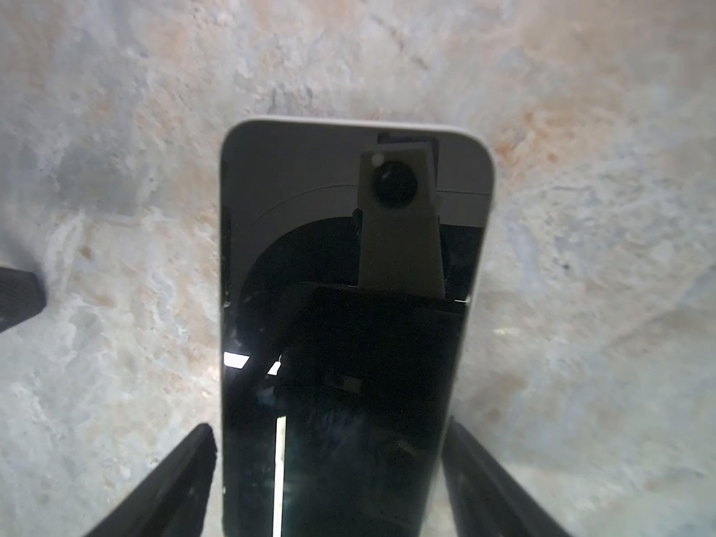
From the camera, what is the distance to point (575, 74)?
0.076 m

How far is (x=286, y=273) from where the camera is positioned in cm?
9.1

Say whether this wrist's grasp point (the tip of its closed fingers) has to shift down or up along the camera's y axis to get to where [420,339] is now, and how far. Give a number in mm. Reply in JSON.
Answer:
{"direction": "up", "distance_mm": 31}

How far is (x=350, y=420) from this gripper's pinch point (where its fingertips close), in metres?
0.010

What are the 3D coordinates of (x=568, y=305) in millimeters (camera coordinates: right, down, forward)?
(56, 9, 87)

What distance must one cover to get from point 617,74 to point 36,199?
17.6 cm

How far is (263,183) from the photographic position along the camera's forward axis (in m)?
0.086

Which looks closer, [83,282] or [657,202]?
[657,202]

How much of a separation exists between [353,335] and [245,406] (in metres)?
0.048

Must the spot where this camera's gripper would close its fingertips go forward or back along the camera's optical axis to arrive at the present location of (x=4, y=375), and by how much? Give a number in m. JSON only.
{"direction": "forward", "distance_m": 0.021}

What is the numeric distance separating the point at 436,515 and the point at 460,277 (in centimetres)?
7.9

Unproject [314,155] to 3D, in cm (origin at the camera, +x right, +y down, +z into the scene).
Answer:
(-1.3, -2.9, 8.3)

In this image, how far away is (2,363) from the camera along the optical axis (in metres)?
0.114

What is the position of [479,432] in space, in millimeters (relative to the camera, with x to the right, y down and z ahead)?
(37, 48, 98)

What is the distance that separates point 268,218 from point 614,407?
0.365ft

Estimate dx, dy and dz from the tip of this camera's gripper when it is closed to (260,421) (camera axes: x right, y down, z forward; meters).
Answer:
(-0.024, 0.000, 0.009)

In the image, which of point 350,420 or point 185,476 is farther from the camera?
point 350,420

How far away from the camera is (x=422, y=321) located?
89mm

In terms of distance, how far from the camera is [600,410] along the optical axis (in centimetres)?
9.3

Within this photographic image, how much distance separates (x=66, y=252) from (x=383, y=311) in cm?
11.5

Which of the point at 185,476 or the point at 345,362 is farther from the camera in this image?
the point at 345,362

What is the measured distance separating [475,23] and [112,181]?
11.4cm

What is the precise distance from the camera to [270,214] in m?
0.088

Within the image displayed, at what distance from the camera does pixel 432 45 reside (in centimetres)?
7.7

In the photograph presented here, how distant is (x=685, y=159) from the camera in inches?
3.07
